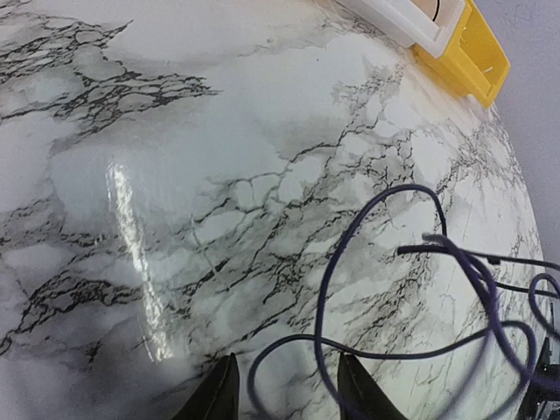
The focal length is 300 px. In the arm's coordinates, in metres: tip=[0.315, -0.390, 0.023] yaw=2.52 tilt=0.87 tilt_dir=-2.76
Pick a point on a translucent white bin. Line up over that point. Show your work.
Translucent white bin: at (399, 17)
Where the gripper would land: (268, 362)
Error right in the picture ≈ 0.098 m
Error up in the picture ≈ 0.229 m
Picture right, in the arm's axes = (cos(yaw), sin(yaw)) = (cos(2.52), sin(2.52)) = (-0.813, 0.582)
Picture up, in the arm's axes = (-sin(yaw), cos(yaw)) = (-0.582, -0.813)
Move = error right × picture right + error up × picture up = 0.098 × (-0.813, 0.582) + 0.229 × (-0.582, -0.813) = (-0.213, -0.129) m
New position = tip + move = (0.315, -0.390) + (-0.213, -0.129) = (0.102, -0.519) m
Distance to move = √((-0.213)² + (-0.129)²) = 0.249 m
Lined up before the move (within 0.02 m)? 0.249 ≥ 0.02, so no
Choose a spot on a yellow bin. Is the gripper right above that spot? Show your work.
Yellow bin: at (473, 66)
Where the gripper would land: (268, 362)
Error right in the picture ≈ 0.216 m
Error up in the picture ≈ 0.241 m
Picture right, in the arm's axes = (cos(yaw), sin(yaw)) = (cos(2.52), sin(2.52)) = (-0.813, 0.582)
Picture up, in the arm's axes = (-sin(yaw), cos(yaw)) = (-0.582, -0.813)
Move = error right × picture right + error up × picture up = 0.216 × (-0.813, 0.582) + 0.241 × (-0.582, -0.813) = (-0.316, -0.070) m
New position = tip + move = (0.315, -0.390) + (-0.316, -0.070) = (-0.001, -0.460) m
Distance to move = √((-0.316)² + (-0.070)²) = 0.324 m
Lined up (within 0.02 m)? 0.324 ≥ 0.02, so no
